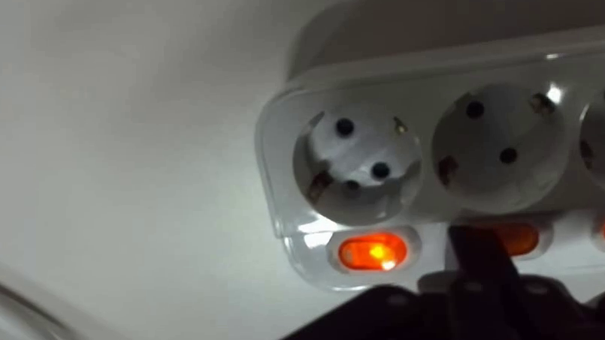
Question: I'd like the distance from the camera to point column 440, row 112. A rough figure will do.
Answer: Roughly 155 millimeters

Question: the depth at the end switch seen at column 373, row 252? A rough figure will do.
Answer: Roughly 176 millimeters

Question: For this image, determine the depth of point column 91, row 281. A rough figure will do.
Answer: Roughly 240 millimeters

Question: Which is the more distant of the white power strip seen at column 572, row 243 and point column 88, row 182?
Answer: Point column 88, row 182

Question: Compare the depth of point column 201, row 141 and point column 532, row 52; which is closer to the camera?
Answer: Point column 532, row 52

